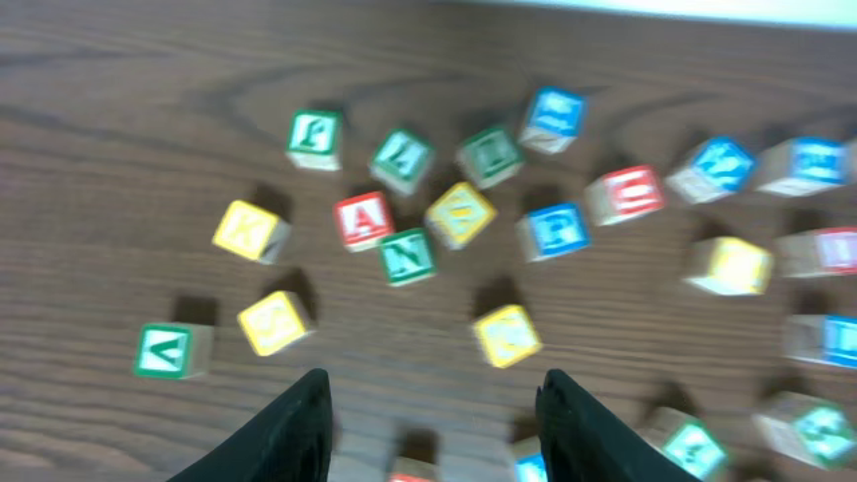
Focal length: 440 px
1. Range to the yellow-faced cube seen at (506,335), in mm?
268 mm
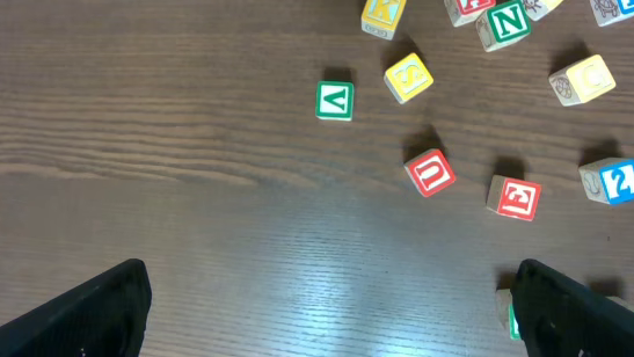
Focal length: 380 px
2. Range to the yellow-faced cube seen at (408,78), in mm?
312 mm
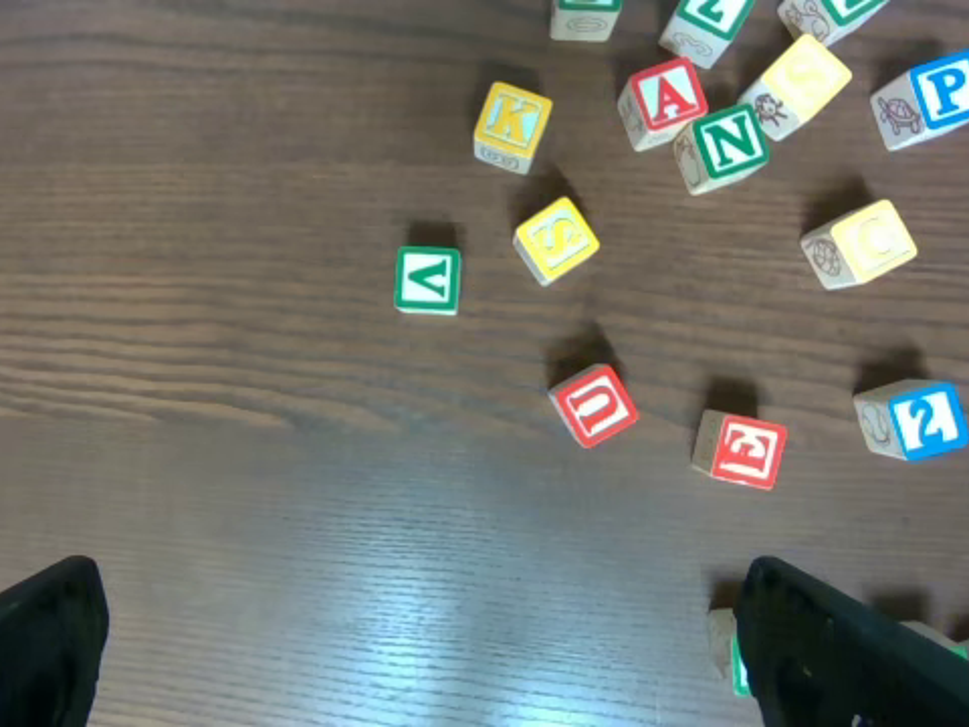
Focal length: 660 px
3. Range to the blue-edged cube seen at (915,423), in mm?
298 mm
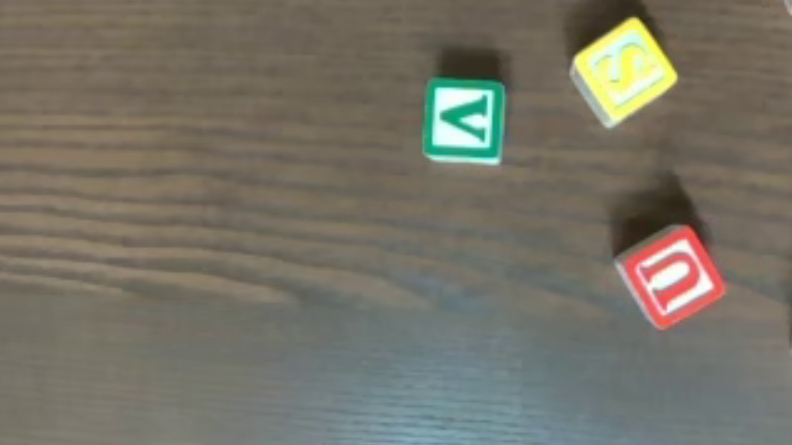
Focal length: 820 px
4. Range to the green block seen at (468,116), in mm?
317 mm
